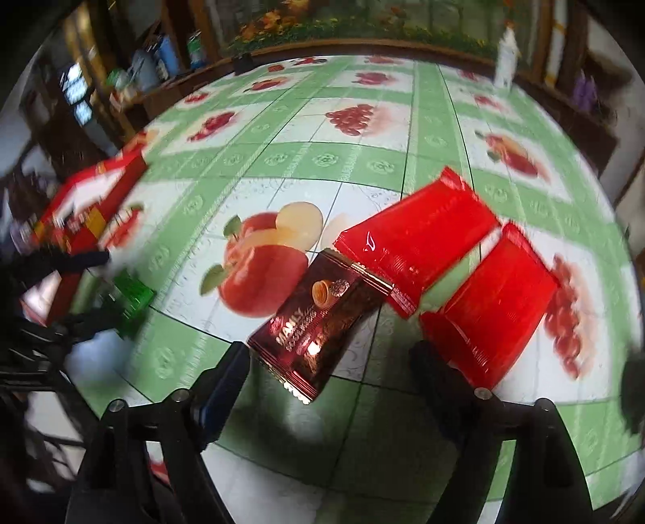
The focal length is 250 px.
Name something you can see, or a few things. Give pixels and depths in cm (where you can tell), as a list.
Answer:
- white bottle (506, 60)
- dark brown snack packet (323, 319): 12.0 cm

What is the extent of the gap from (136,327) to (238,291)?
9.1 cm

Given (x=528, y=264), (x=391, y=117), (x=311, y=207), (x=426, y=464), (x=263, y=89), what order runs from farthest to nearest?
(x=263, y=89), (x=391, y=117), (x=311, y=207), (x=528, y=264), (x=426, y=464)

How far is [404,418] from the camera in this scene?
0.10 m

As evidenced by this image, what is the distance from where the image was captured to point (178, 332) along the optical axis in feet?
0.45

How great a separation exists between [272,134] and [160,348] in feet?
0.78

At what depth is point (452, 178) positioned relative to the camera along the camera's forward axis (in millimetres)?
159

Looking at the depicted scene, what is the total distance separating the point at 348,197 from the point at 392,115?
0.527 feet

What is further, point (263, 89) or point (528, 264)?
point (263, 89)

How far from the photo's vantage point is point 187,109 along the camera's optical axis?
0.38 metres

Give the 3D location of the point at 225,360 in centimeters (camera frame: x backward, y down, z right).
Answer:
(-9.5, 3.5, -4.4)

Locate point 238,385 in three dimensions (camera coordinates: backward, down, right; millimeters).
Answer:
(-95, 46, -39)

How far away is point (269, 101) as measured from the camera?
11.91 inches

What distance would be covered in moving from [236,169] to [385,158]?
140 millimetres

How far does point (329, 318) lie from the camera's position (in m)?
0.12

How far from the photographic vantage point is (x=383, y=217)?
0.481ft

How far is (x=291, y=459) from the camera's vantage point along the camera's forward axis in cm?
9.7

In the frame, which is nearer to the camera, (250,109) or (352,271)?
(352,271)
